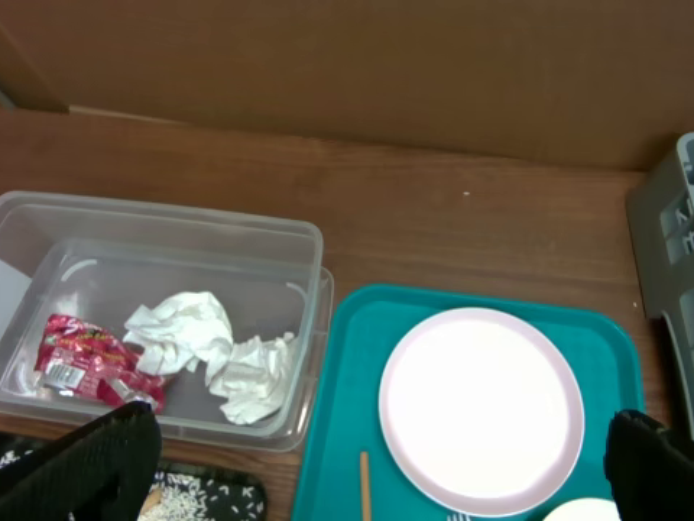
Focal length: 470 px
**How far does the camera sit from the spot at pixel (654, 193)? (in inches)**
Approximately 19.2 in.

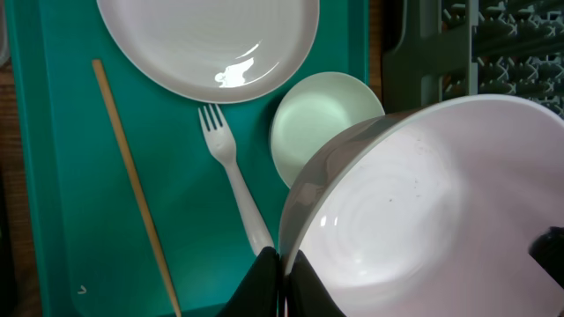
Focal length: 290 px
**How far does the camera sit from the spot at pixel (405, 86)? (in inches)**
Approximately 11.7 in.

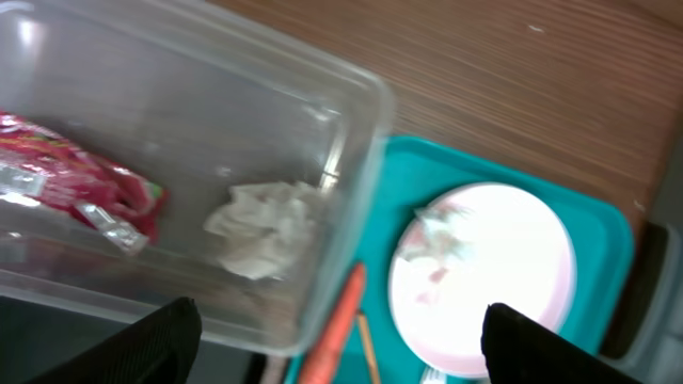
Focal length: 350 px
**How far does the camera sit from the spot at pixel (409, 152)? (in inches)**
Approximately 12.6 in.

